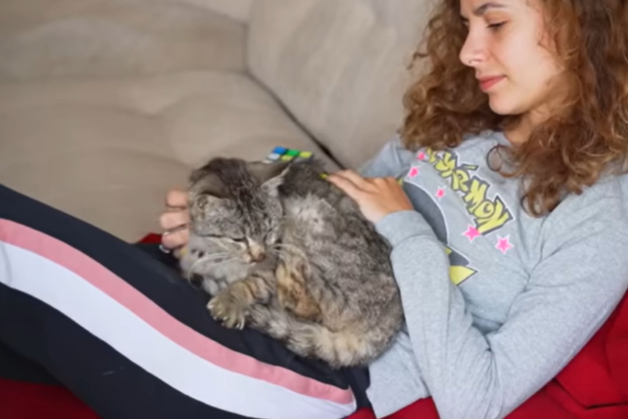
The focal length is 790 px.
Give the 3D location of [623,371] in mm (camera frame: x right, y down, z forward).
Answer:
(421, 220, 1072)

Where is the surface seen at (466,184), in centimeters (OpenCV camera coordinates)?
(25, -4, 131)

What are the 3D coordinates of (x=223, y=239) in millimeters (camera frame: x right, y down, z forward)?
(-155, 51, 1355)

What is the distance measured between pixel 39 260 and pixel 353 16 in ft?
3.48

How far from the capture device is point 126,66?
238 cm

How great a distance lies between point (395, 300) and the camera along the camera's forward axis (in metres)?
1.22

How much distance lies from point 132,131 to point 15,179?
0.34 metres

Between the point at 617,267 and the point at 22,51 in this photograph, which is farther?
the point at 22,51

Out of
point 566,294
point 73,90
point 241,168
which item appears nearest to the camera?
point 566,294

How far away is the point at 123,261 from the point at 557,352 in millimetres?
612

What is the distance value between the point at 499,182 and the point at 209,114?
40.6 inches

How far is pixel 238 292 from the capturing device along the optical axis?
1.21 meters

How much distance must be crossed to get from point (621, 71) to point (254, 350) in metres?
0.67

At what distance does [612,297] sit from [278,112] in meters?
1.23

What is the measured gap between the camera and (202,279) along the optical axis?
1.34 metres

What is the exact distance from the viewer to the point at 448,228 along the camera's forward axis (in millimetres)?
1277

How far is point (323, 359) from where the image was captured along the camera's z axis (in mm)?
1181

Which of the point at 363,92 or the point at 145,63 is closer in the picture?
the point at 363,92

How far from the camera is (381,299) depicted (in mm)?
1219

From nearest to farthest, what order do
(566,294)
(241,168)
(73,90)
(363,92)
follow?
1. (566,294)
2. (241,168)
3. (363,92)
4. (73,90)

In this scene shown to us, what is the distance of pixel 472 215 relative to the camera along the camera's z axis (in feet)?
4.13

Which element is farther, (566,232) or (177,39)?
(177,39)

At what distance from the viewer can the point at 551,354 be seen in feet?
3.51
